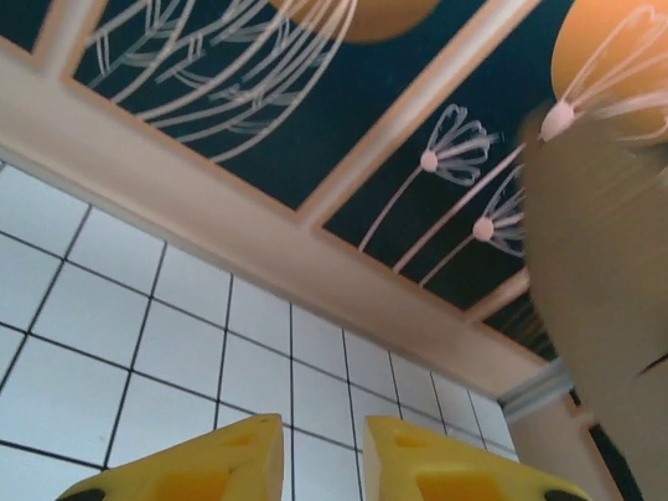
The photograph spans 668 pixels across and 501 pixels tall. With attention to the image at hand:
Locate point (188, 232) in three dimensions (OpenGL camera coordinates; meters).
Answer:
(-0.198, 0.024, -0.663)

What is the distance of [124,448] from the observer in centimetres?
42.5

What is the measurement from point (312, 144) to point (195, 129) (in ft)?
0.464

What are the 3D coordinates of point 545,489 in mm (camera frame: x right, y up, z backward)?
(28, -32, -65)

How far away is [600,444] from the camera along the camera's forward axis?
0.843 m

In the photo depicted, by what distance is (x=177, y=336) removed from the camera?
544 millimetres

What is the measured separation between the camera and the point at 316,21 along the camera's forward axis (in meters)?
0.511

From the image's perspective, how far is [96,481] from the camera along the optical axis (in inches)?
2.58

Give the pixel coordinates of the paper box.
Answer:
[628,319]

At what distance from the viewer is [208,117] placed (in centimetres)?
56.8

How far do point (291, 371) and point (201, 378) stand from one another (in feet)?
0.451

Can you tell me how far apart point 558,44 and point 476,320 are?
45.5 centimetres

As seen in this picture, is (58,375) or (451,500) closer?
(451,500)

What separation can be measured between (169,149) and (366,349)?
0.415m

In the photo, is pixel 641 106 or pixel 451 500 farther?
pixel 641 106

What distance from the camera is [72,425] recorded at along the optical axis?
1.341 feet

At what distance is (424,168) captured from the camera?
0.637 metres

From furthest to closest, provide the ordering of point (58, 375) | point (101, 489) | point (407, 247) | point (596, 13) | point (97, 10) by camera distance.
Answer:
point (407, 247), point (596, 13), point (97, 10), point (58, 375), point (101, 489)
